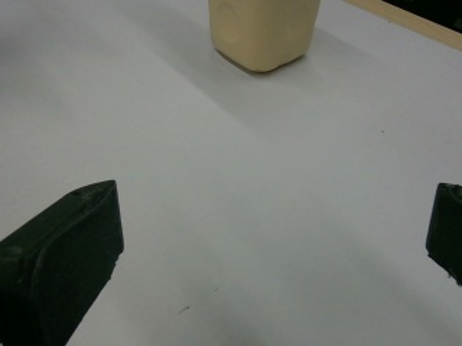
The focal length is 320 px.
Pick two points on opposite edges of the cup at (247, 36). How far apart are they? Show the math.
Physical size ≈ 9.5 cm
Edge pixels: (211, 36), (311, 36)
Apparent size = 311 - 211 = 100 px
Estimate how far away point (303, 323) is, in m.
0.159
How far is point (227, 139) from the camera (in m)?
0.242
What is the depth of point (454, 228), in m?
0.079
